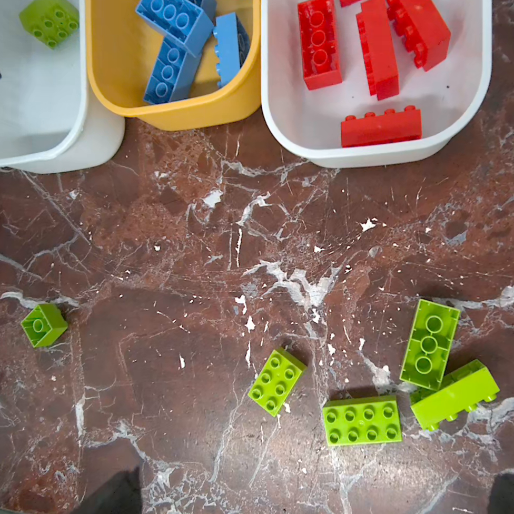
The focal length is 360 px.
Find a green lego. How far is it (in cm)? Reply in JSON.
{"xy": [363, 420], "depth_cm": 29.9}
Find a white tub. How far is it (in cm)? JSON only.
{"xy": [447, 91], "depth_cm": 30.2}
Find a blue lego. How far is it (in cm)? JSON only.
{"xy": [173, 16], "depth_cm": 31.4}
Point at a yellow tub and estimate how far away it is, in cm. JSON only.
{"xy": [124, 42], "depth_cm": 35.2}
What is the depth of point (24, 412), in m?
0.413
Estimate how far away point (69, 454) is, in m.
0.396
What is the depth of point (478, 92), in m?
0.239
